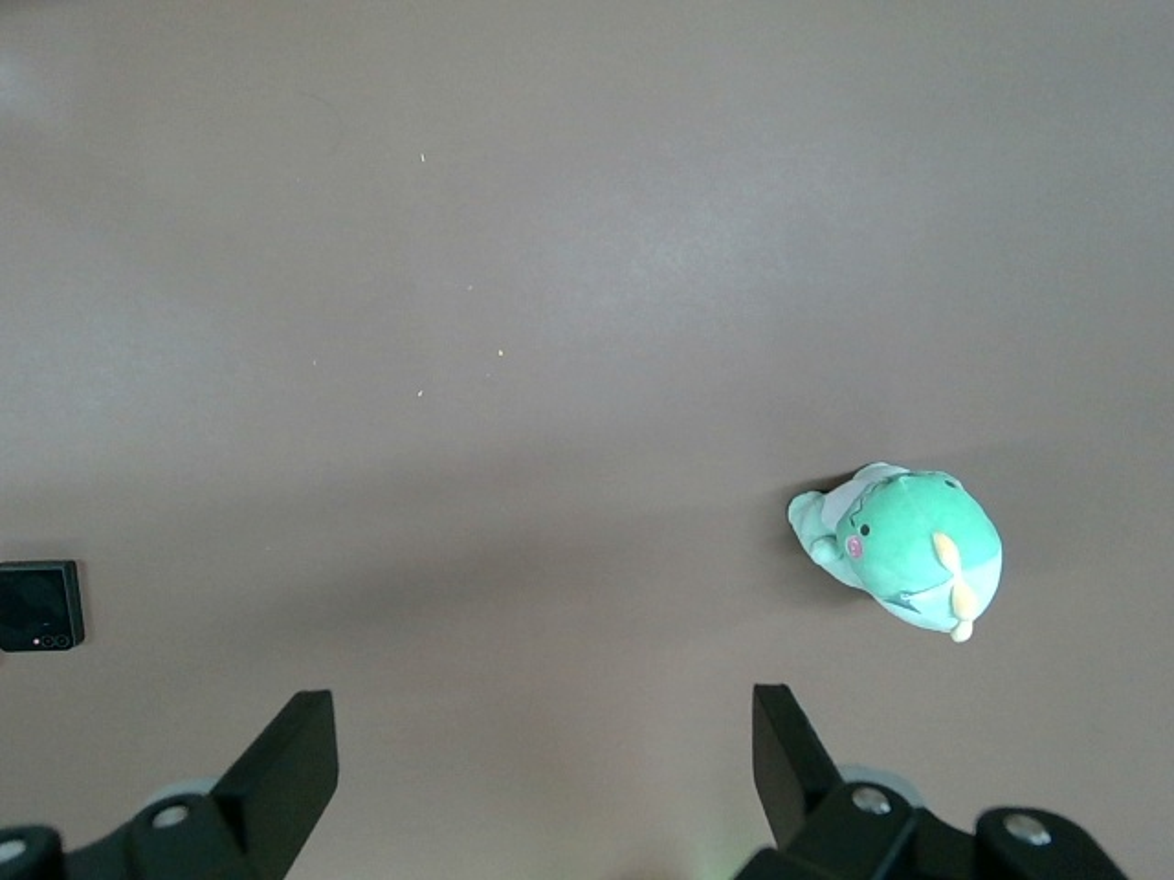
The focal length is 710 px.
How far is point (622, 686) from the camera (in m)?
0.677
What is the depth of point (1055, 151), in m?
0.605
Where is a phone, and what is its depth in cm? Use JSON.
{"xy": [39, 607], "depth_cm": 65.2}
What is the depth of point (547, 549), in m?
0.657
